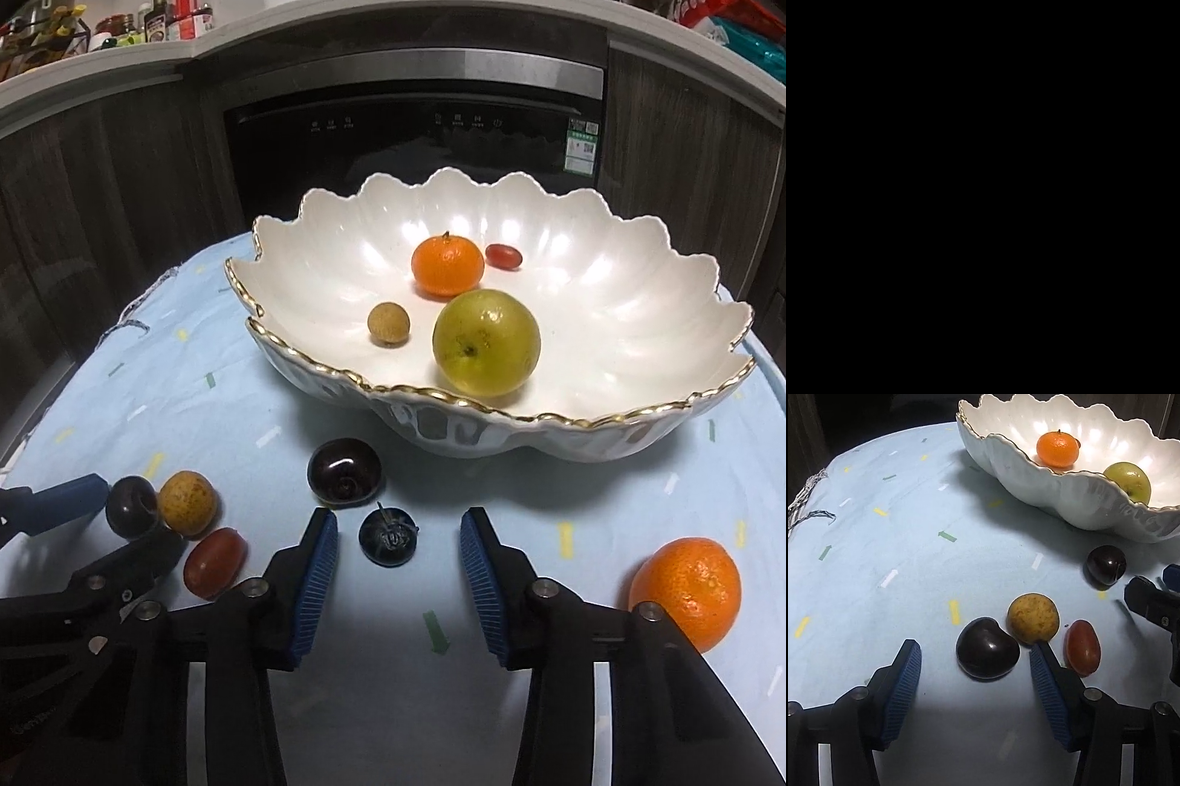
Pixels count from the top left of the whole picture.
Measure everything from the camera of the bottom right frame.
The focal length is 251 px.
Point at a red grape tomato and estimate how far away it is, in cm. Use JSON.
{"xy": [1083, 646], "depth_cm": 11.1}
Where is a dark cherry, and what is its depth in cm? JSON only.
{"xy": [987, 648], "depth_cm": 10.5}
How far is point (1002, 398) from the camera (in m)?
0.444
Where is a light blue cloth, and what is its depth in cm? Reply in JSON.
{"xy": [880, 533], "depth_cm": 17.8}
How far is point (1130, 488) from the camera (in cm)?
16.0
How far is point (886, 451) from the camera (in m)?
0.277
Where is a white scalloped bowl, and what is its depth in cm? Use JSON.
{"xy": [1064, 500], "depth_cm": 13.8}
